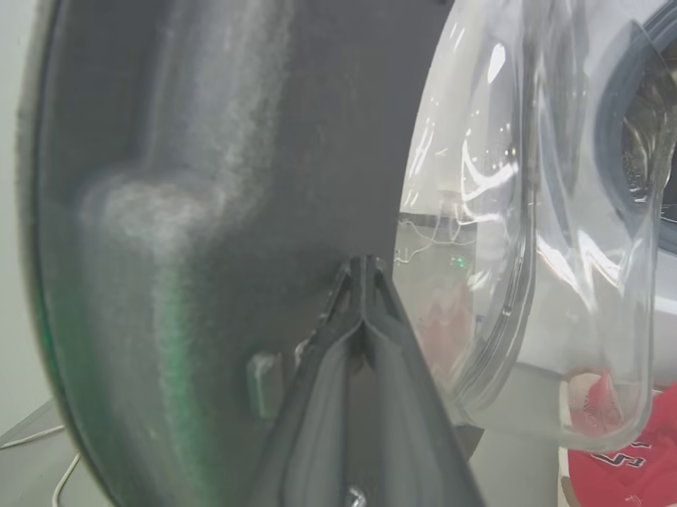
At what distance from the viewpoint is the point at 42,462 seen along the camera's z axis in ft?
2.365

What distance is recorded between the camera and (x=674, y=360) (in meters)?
0.448

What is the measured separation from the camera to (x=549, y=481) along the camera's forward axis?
473mm

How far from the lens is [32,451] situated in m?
0.749

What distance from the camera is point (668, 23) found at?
0.997ft

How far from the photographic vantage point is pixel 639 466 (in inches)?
16.54

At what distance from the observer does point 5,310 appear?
2.344 feet
